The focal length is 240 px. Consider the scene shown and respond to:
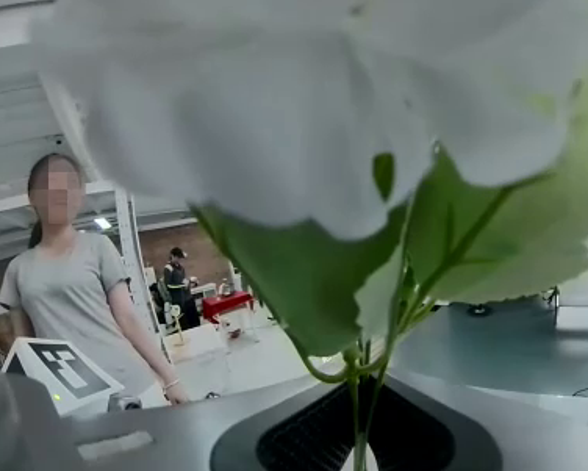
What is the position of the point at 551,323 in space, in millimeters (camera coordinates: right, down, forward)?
(2198, 776, 1200)

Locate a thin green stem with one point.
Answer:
(360, 462)

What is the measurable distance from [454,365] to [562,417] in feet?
5.08

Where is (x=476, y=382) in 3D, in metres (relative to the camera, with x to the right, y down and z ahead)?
(1.156, 1.006, 1.095)

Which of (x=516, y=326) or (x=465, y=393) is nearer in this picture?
(x=465, y=393)

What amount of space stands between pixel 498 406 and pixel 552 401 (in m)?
0.11

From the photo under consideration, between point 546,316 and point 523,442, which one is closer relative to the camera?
point 523,442

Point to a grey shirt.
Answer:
(68, 284)

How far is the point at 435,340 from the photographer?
1783 mm

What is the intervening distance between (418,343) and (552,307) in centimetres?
150.9

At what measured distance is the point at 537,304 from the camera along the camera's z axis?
156.7cm

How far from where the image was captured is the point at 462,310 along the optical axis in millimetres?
2121

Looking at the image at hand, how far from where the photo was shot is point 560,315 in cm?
121.1

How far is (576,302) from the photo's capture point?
109.1 centimetres

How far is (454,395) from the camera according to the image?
0.36m

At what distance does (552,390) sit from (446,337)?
3.554 feet

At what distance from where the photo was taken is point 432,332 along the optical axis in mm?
1937

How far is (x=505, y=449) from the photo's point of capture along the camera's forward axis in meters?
0.19

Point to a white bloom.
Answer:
(327, 64)

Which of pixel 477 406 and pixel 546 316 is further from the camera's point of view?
pixel 546 316
